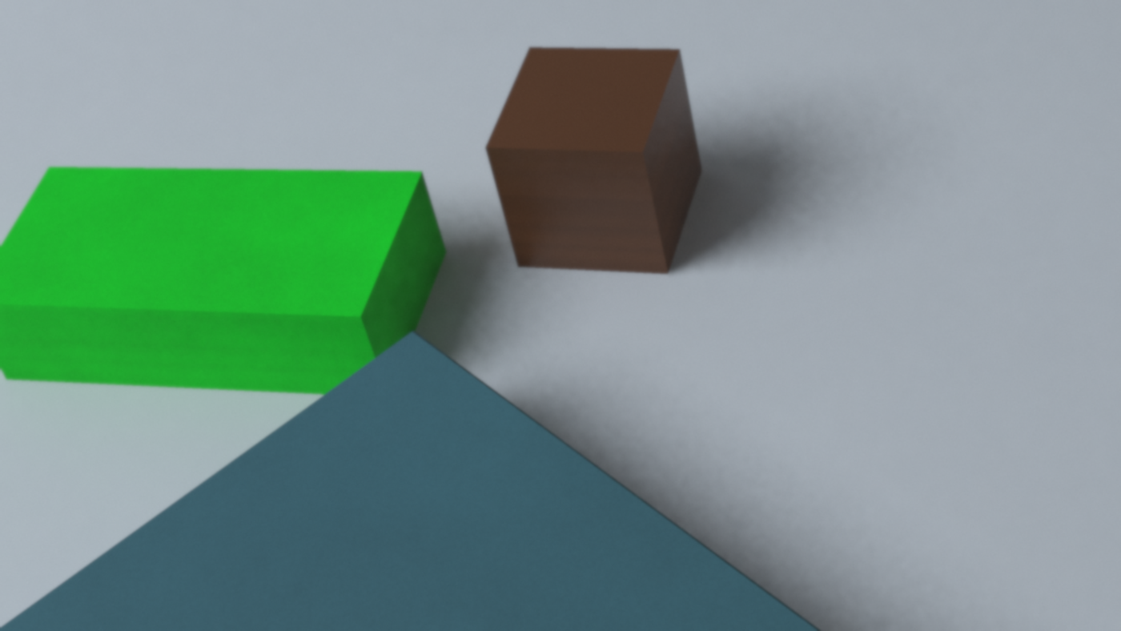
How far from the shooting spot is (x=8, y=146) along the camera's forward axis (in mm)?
501

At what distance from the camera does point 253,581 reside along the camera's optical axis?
35.2cm

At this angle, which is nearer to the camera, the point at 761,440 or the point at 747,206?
the point at 761,440

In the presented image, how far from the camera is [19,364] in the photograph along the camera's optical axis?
43.4 centimetres

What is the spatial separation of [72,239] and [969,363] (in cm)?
18.6

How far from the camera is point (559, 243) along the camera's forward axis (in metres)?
0.43

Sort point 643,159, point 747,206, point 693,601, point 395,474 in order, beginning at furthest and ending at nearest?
point 747,206 → point 643,159 → point 395,474 → point 693,601

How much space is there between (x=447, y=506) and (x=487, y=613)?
2.6 centimetres

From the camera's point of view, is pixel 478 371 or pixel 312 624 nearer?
pixel 312 624

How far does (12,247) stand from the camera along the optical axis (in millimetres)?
434

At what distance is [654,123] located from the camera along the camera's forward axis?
0.41 metres

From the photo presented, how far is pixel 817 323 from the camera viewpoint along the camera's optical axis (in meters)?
0.41

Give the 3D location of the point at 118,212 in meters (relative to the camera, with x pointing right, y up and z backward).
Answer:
(-0.093, 0.022, -0.435)

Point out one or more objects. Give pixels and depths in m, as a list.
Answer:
- cube (596,158): 0.406 m

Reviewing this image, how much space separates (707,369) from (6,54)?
227mm

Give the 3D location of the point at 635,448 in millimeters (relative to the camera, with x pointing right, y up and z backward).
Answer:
(14, -25, -390)

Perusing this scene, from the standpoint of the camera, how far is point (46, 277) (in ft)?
1.39

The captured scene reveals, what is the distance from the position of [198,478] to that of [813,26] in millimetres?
176
